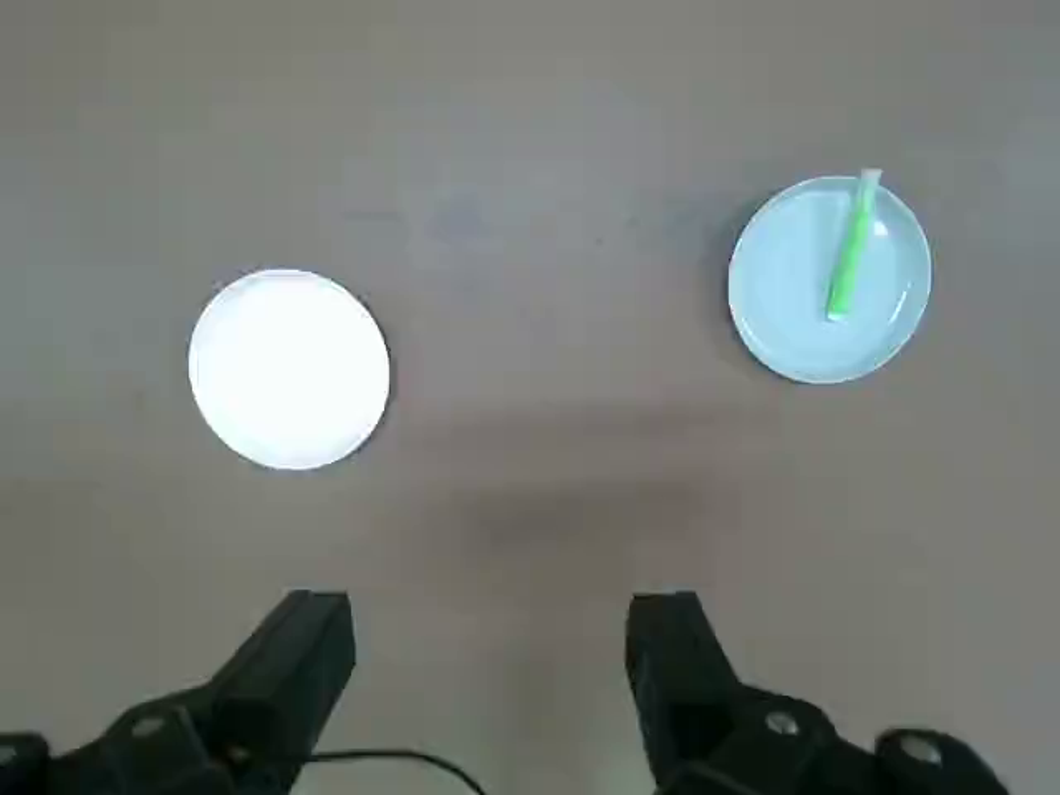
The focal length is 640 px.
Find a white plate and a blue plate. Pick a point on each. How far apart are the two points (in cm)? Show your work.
White plate: at (289, 368), depth ≈ 59.3 cm
Blue plate: at (780, 305), depth ≈ 58.9 cm
Offset in the image plane ≈ 45.8 cm
Depth offset = 59.3 - 58.9 = 0.4 cm
Straight-line distance = √(offset in the image plane² + depth offset²) = √(45.8² + 0.4²) = 45.8 cm
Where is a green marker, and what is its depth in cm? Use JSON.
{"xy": [850, 245], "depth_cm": 57.2}
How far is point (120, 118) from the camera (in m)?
0.565
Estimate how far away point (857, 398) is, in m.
0.608
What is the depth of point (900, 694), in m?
0.652
